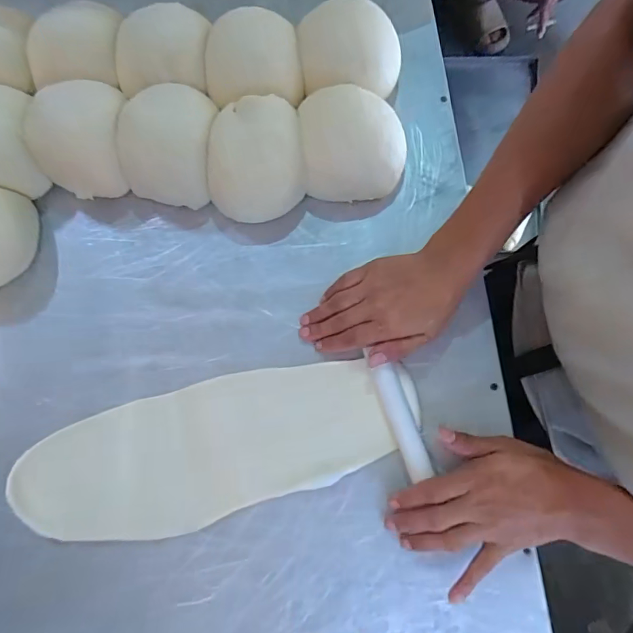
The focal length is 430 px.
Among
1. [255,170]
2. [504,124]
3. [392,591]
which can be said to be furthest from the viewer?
[504,124]

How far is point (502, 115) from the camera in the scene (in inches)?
54.61

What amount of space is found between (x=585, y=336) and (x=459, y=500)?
165 mm

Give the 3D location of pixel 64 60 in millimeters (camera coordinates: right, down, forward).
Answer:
(-267, -271, 459)

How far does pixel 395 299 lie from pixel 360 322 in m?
0.04

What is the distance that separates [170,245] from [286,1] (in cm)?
31.4

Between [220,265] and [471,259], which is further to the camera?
[220,265]

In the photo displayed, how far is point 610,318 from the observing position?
266 millimetres

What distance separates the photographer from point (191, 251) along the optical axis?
45.9 cm

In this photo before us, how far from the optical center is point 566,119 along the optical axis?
1.049 ft

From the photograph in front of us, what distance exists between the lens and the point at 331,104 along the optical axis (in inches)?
17.40

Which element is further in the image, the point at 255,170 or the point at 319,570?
the point at 255,170

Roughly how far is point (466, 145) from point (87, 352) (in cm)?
131.3

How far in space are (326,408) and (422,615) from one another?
0.19 meters

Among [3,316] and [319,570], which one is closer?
[319,570]

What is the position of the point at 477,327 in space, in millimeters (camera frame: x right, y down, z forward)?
(157, 10, 424)

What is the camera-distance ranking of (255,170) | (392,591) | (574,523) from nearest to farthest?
(574,523), (392,591), (255,170)

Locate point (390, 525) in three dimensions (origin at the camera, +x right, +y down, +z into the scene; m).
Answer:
(0.065, 0.182, 0.378)

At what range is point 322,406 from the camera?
41.5cm

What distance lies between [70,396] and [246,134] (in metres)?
0.31

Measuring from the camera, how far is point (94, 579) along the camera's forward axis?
38.7cm

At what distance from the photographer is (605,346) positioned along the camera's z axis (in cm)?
27.8

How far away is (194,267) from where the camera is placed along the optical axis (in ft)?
1.49
